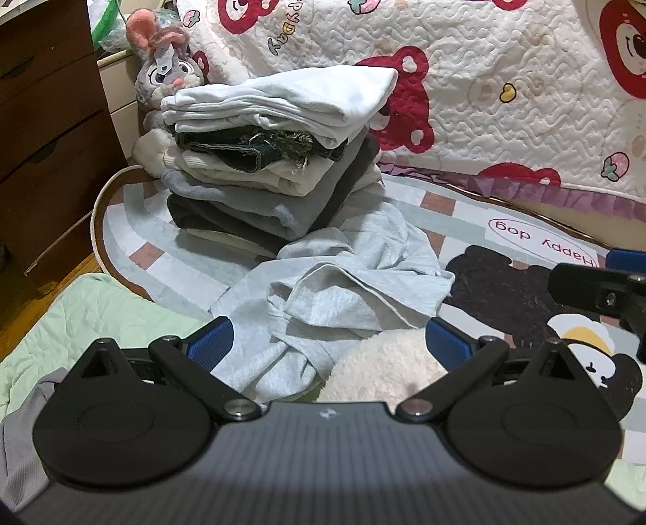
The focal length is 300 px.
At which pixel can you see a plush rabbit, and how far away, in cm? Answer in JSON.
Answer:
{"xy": [162, 69], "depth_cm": 58.9}

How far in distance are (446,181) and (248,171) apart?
0.473 meters

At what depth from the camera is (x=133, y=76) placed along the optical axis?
0.627 metres

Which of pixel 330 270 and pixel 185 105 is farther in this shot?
pixel 185 105

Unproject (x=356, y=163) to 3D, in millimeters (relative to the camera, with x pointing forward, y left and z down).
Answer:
(534, -55, -157)

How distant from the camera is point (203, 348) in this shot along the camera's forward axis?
0.347 ft

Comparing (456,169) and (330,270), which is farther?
(456,169)

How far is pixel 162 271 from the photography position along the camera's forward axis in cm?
46.9

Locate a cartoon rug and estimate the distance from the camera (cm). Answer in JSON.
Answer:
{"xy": [525, 238], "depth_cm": 50.3}

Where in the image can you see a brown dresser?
(49, 121)

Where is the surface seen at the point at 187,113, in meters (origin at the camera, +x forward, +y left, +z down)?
(0.352, 0.190, -0.187)

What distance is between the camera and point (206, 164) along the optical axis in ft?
1.257

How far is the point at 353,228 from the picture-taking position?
0.444 metres

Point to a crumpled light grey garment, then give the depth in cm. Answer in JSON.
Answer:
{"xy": [335, 291], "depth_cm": 28.4}

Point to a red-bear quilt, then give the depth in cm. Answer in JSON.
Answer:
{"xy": [485, 81], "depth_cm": 45.1}

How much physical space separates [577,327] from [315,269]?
439 millimetres

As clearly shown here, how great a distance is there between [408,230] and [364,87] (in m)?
0.247

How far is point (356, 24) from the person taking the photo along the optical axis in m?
0.509

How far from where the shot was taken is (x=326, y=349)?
27.5 cm

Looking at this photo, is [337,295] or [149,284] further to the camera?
[149,284]

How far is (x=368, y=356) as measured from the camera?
22.3cm

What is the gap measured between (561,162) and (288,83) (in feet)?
1.793
